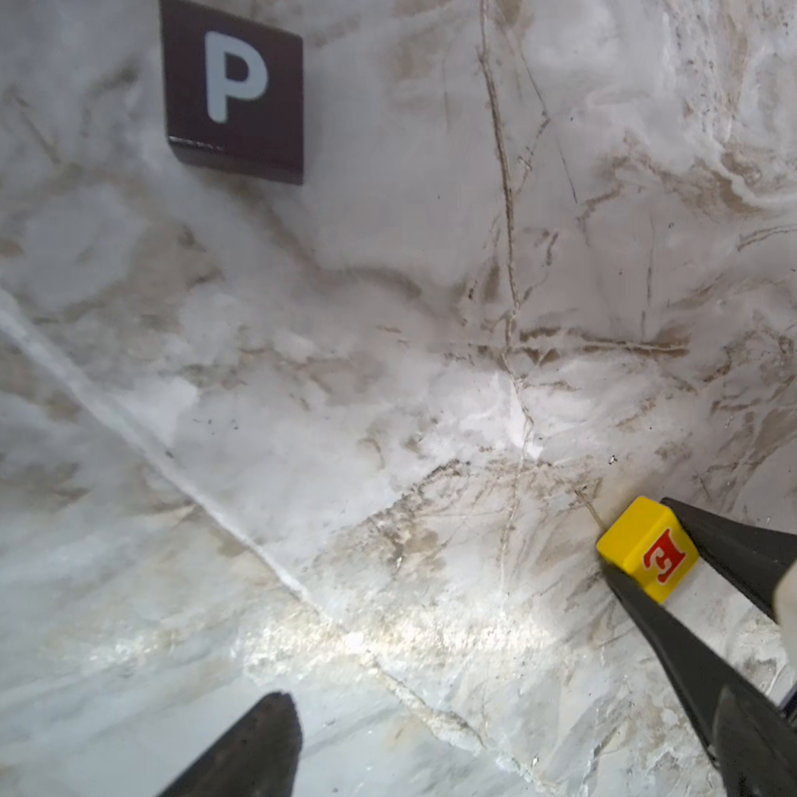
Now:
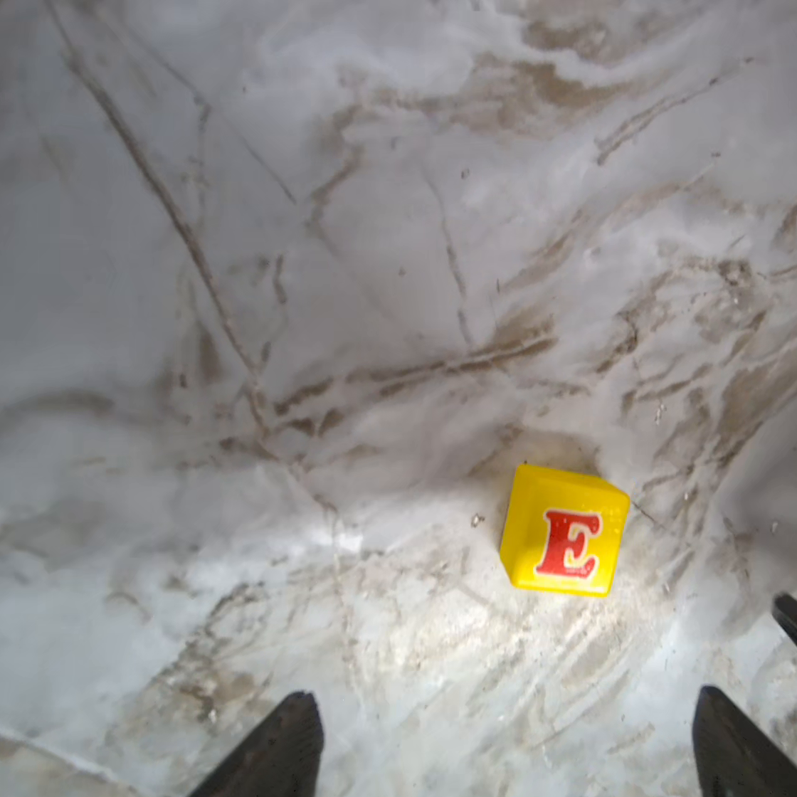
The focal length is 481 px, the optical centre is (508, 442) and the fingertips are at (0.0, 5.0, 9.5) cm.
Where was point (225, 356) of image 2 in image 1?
[502, 287]
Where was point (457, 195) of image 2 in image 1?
[663, 237]
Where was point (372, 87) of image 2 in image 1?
[639, 150]
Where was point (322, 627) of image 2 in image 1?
[495, 511]
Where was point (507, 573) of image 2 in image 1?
[618, 506]
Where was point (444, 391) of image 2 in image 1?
[620, 361]
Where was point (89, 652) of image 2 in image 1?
[330, 481]
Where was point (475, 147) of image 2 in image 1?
[681, 211]
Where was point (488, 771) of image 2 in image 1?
[564, 658]
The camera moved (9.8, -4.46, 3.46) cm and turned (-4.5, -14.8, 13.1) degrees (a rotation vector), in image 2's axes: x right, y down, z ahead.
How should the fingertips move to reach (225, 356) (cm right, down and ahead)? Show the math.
Match in image 1: (502, 287)
Lens distortion: small
Corrected for the turn = (502, 287) rotated by (4.5, 14.8, -13.1) degrees = (587, 232)
Shift in x = 587 − 225 = 362 px
Pixels from centre = 587 − 508 = 79 px
Depth = (focal length × move right − pixels from centre × move ahead) ÷ shift = (481 × 9.8 − 79 × 3.46) ÷ 362 = (4713.8 − 273.34) ÷ 362 = 4440.46 ÷ 362 = 12.3 cm
Right of the camera = (x − centre x) × depth ÷ focal length = (225 − 508) × 12.3 ÷ 481 = -7.2 cm
Down from the camera = (y − centre y) × depth ÷ focal length = (356 − 442) × 12.3 ÷ 481 = -2.2 cm
Offset = (right, down, depth) − fingertips = (-7.2, -2.2, 12.3) − (0.0, 5.0, 9.5) = (-7.2, -7.2, 2.8) cm
Between the fingers? no
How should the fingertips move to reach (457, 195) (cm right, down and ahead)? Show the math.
Match in image 1: (663, 237)
Lens distortion: small
Corrected for the turn = (663, 237) rotated by (4.5, 14.8, -13.1) degrees = (759, 112)
Shift in x = 759 − 457 = 302 px
Pixels from centre = 759 − 508 = 251 px
Depth = (focal length × move right − pixels from centre × move ahead) ÷ shift = (481 × 9.8 − 251 × 3.46) ÷ 302 = (4713.8 − 868.46) ÷ 302 = 3845.34 ÷ 302 = 12.7 cm
Right of the camera ≈ -1.3 cm
Down from the camera ≈ -6.1 cm
Offset = (right, down, depth) − fingertips = (-1.3, -6.1, 12.7) − (0.0, 5.0, 9.5) = (-1.3, -11.1, 3.2) cm
Between the fingers? no
